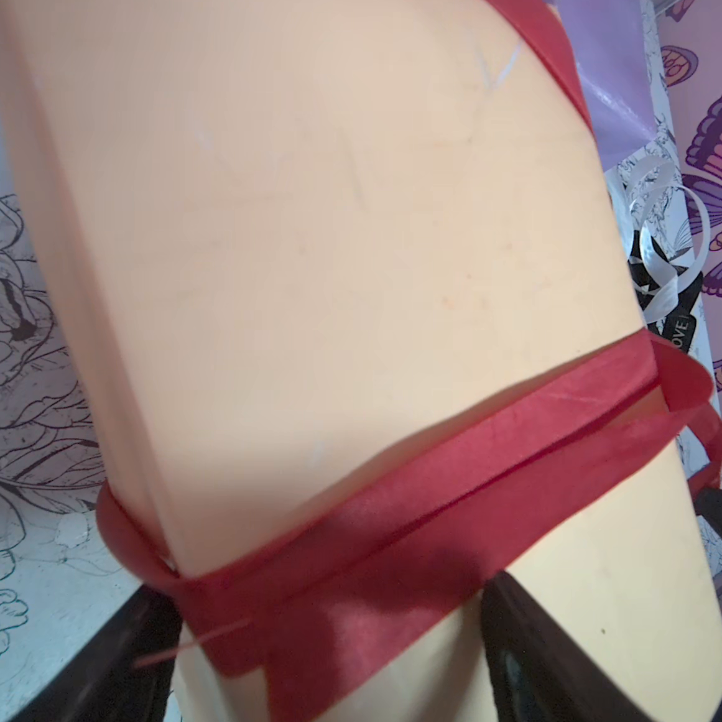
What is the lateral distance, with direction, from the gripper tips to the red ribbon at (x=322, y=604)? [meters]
Left by 0.002 m
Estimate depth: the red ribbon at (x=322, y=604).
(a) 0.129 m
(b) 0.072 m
b
